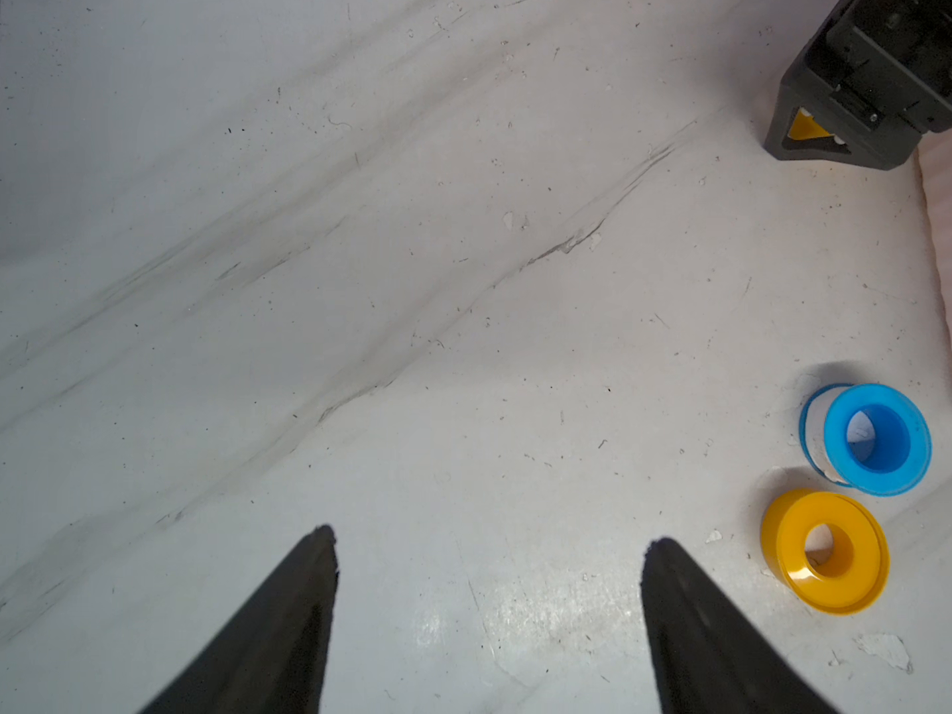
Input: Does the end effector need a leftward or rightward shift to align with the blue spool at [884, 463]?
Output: right
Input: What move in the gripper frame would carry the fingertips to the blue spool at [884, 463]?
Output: 204 mm to the right, 89 mm down, 117 mm forward
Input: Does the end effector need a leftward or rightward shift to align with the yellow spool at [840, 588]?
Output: right
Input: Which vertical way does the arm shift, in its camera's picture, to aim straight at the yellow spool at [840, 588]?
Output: down
